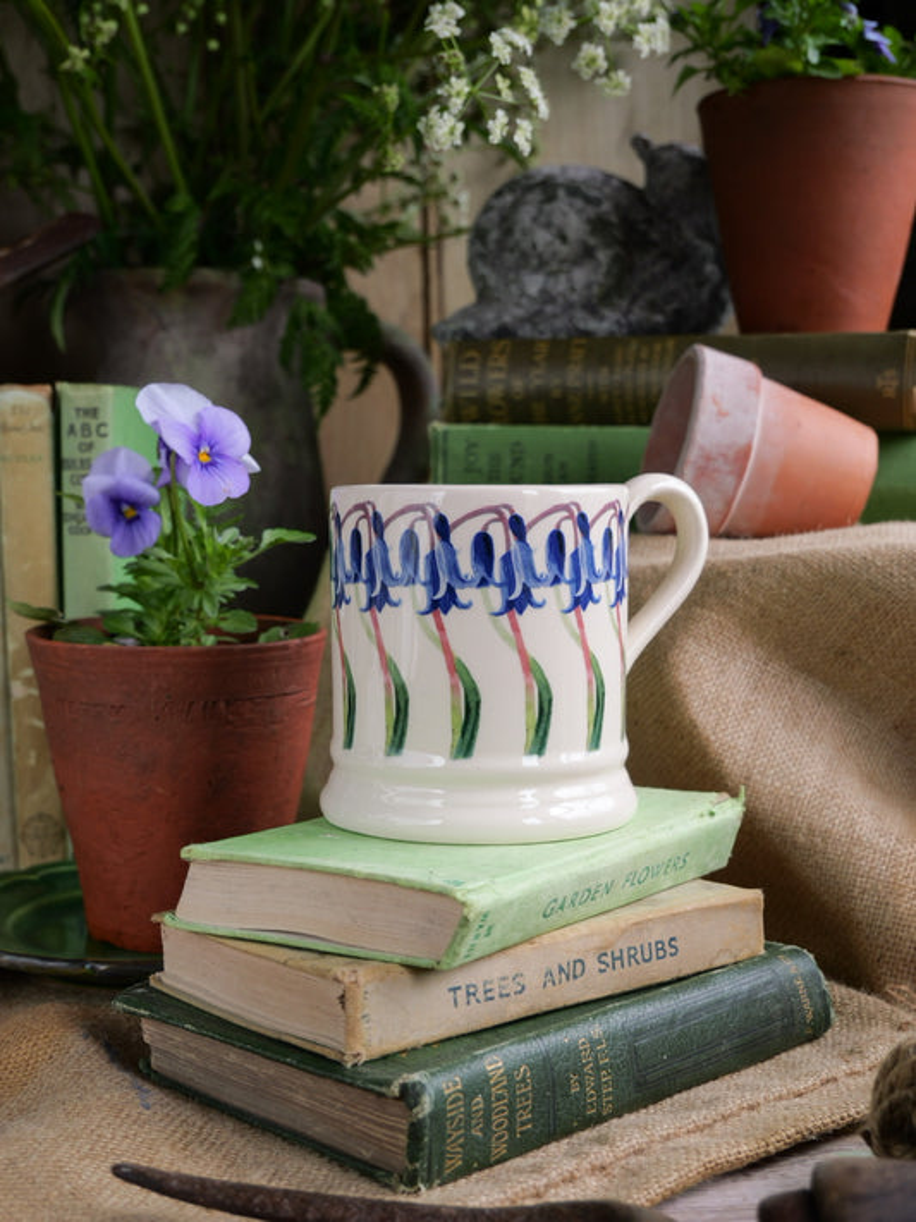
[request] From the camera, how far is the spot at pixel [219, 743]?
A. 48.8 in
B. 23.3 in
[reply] B
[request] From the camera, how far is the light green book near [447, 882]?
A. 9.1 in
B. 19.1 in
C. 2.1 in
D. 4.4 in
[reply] B
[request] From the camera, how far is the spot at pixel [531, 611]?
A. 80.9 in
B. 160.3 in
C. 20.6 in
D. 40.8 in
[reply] C
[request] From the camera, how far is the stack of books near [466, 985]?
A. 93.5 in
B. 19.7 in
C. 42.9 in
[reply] B
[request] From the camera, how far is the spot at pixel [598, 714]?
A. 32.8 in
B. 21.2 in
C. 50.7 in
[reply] B
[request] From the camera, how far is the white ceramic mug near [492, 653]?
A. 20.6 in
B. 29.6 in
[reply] A
